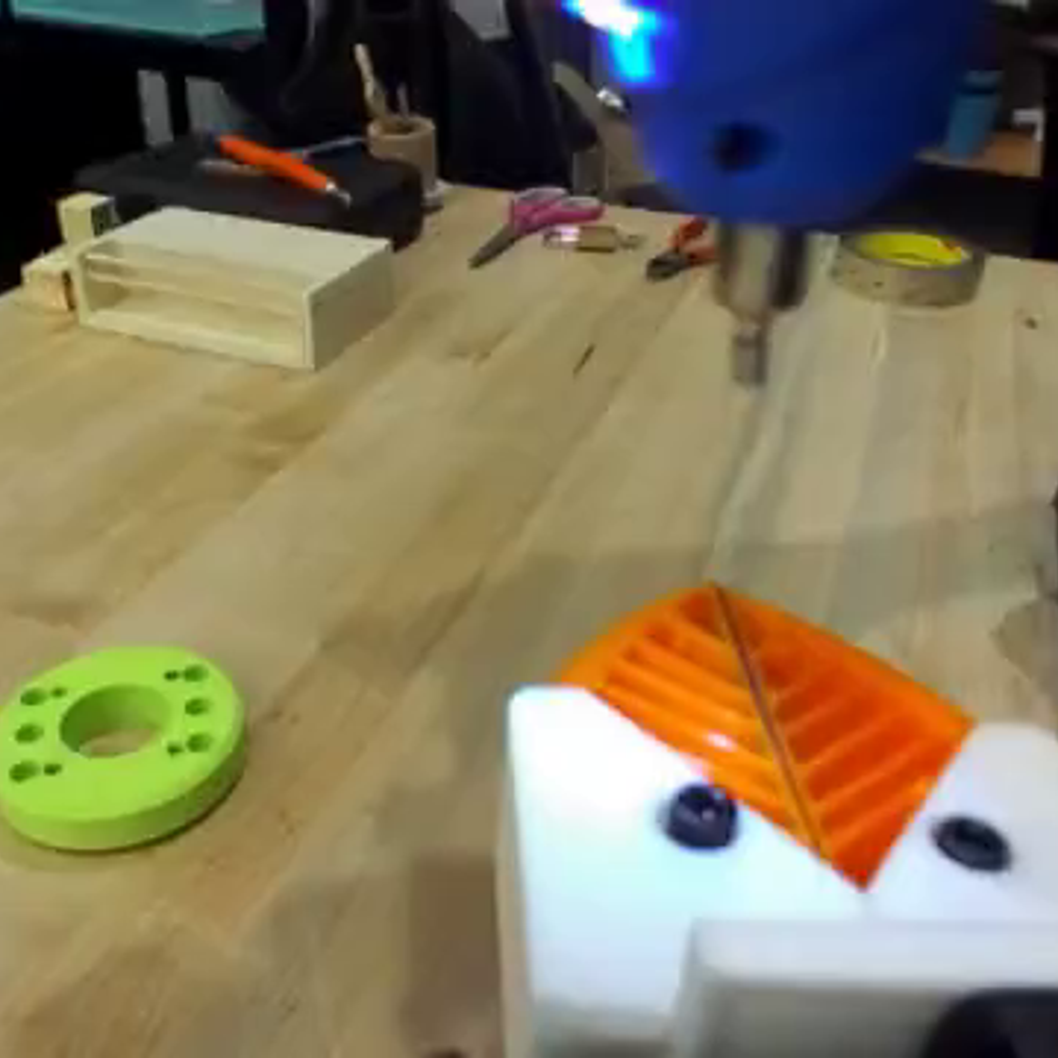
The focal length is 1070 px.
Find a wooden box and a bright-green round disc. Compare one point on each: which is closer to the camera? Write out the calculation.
Wooden box: pixel (216, 286), depth ≈ 68.8 cm
Bright-green round disc: pixel (113, 750), depth ≈ 38.8 cm
Compare the depths: 38.8 < 68.8
Closer to the camera: bright-green round disc
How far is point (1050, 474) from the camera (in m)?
0.573
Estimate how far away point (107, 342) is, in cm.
70.8
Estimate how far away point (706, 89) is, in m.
0.107
